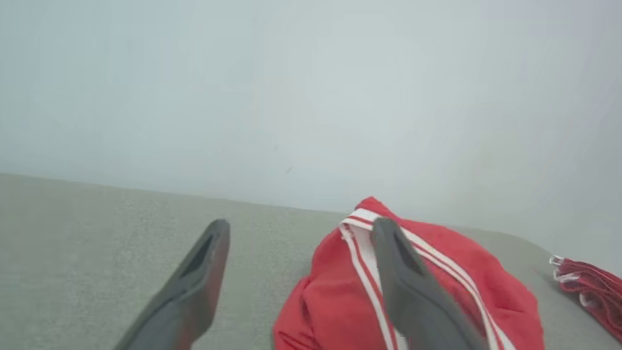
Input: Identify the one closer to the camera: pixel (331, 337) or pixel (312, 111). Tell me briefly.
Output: Pixel (331, 337), it seems.
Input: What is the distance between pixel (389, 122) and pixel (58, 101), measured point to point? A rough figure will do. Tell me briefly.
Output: Estimated: 53 centimetres.
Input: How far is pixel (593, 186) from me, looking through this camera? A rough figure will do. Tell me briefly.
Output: Somewhere near 90 centimetres.
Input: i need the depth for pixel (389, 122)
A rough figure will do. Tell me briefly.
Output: Looks like 66 centimetres.
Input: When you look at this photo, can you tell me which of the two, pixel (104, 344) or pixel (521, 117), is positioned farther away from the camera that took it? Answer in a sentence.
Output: Pixel (521, 117) is the more distant one.
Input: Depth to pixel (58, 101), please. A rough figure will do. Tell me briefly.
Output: Roughly 49 centimetres.
